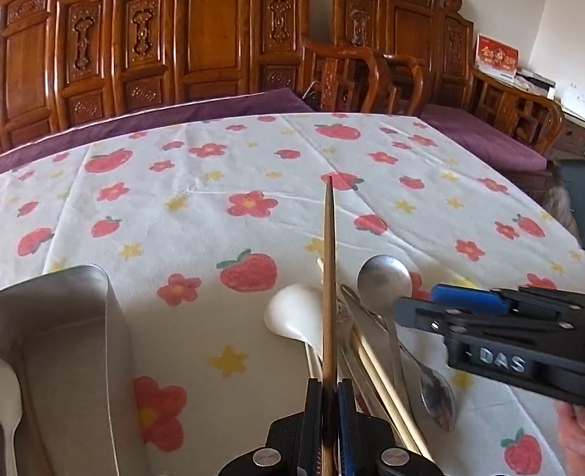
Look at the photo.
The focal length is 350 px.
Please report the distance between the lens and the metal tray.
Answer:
around 8.5 in
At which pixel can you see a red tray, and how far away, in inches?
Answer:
I don't see any red tray in this image.
